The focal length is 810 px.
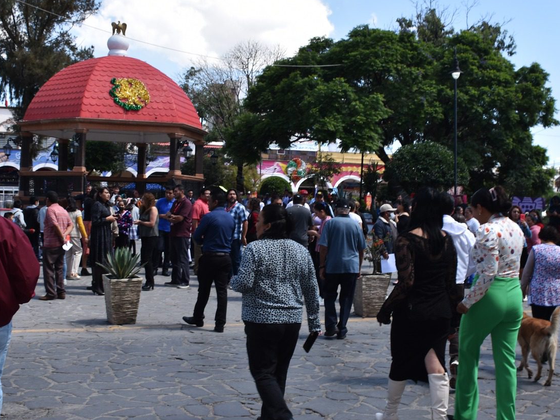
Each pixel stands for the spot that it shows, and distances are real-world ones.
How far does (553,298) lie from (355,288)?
4.36 m

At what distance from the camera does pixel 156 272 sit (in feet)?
58.8

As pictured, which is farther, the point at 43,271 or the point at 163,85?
the point at 163,85

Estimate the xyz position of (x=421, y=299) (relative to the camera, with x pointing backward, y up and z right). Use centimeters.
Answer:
(-520, -58, 92)

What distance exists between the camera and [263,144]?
128ft

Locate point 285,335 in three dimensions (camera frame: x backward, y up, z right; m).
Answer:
(-5.51, -0.86, 0.04)

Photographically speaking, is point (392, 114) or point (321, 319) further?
point (392, 114)

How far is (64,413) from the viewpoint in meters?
6.08

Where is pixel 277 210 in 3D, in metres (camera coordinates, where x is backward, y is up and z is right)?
(-5.68, -0.01, -0.01)

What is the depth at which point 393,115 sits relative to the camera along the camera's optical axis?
38.3 meters

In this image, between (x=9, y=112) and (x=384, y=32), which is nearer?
(x=384, y=32)

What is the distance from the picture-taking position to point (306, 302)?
5.70 meters

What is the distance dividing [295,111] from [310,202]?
742 inches

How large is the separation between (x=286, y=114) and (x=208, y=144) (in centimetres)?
1834

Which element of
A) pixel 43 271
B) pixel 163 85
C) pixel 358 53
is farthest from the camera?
pixel 358 53

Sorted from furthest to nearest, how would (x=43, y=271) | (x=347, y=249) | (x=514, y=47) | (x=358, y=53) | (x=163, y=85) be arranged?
1. (x=514, y=47)
2. (x=358, y=53)
3. (x=163, y=85)
4. (x=43, y=271)
5. (x=347, y=249)

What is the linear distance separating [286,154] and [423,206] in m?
57.9

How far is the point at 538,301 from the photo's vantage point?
776 centimetres

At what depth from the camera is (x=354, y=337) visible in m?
9.98

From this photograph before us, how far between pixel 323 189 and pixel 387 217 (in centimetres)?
1258

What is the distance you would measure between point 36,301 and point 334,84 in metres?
25.1

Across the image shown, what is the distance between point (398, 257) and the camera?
5188mm

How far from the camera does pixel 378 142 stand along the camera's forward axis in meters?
36.0
